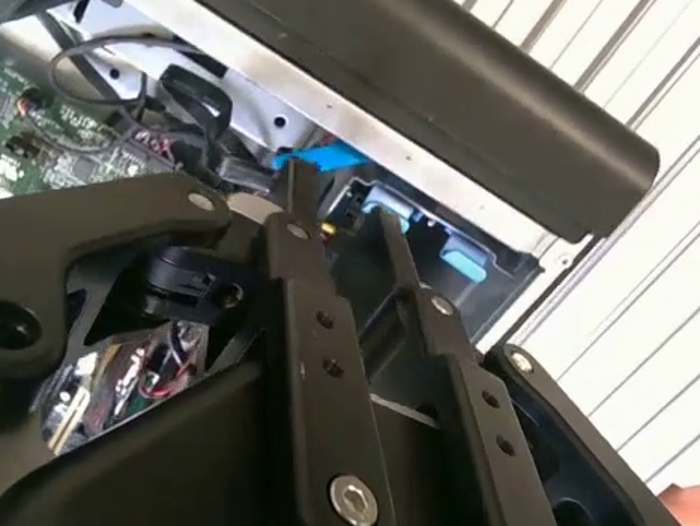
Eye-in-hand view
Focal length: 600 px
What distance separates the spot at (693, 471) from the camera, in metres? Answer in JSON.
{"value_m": 0.457}

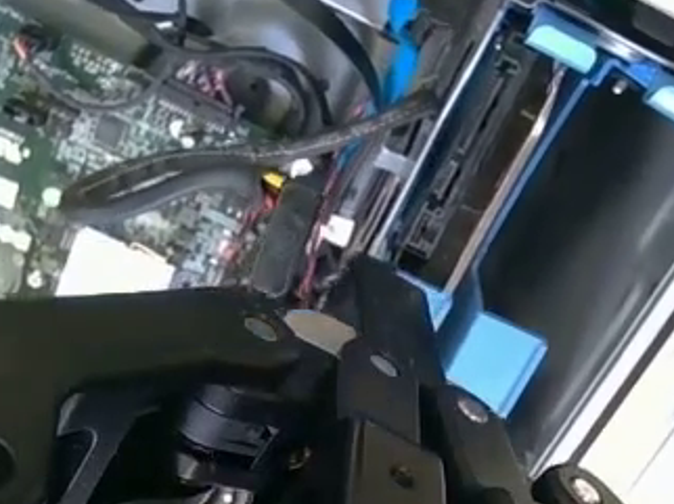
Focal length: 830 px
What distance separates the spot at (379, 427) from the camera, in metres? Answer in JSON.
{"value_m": 0.101}

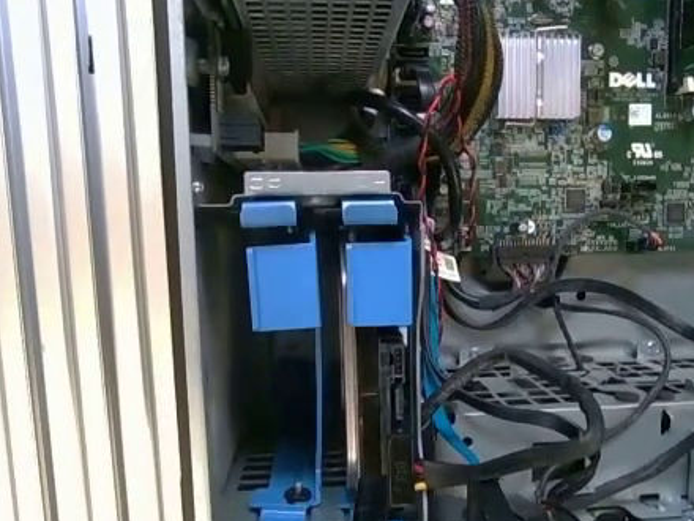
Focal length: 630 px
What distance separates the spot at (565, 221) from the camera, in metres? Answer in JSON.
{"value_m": 0.340}

